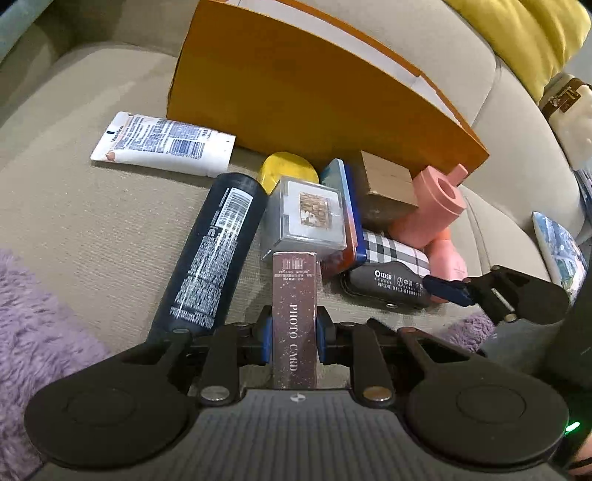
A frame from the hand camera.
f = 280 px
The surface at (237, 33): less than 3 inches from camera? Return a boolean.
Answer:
false
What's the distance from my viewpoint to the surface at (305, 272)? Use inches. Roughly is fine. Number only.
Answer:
5
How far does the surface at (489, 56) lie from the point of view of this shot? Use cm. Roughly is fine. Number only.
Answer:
34
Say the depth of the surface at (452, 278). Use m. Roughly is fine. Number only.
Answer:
0.23
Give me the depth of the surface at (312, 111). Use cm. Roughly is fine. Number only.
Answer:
19
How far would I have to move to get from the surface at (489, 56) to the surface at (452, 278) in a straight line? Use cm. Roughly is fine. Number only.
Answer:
49
